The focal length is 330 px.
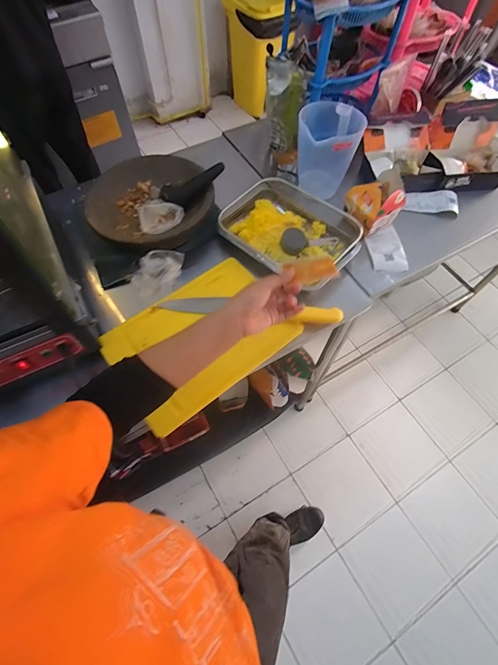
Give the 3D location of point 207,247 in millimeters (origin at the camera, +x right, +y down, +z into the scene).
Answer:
(-103, -213, 825)

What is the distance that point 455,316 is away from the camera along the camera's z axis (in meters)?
1.788

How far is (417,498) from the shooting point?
139.7 cm

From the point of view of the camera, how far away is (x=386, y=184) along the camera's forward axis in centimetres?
79.6

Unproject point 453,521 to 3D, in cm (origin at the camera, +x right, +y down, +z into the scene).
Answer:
(83.3, 76.8, 134.2)

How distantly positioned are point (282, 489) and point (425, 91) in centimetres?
149.9

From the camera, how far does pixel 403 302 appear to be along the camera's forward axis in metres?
1.770

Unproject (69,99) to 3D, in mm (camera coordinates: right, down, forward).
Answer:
(-793, -1026, 1455)

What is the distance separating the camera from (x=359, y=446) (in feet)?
4.796

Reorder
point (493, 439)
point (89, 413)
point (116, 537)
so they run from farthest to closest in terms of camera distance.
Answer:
1. point (493, 439)
2. point (89, 413)
3. point (116, 537)

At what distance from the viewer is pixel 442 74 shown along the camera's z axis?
0.948m

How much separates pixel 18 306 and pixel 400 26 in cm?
111.3

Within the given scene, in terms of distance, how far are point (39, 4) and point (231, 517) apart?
2101 millimetres

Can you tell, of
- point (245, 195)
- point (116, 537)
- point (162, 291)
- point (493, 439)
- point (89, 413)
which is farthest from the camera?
point (493, 439)

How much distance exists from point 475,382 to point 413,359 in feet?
1.044

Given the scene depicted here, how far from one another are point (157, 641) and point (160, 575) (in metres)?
0.039

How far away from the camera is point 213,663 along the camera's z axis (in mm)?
241

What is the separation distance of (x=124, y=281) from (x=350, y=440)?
3.913ft

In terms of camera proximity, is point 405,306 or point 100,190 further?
point 405,306

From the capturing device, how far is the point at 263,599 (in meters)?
0.625

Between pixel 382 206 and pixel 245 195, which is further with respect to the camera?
pixel 245 195

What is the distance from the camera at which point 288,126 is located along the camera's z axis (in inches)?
33.64

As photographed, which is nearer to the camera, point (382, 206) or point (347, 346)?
point (382, 206)
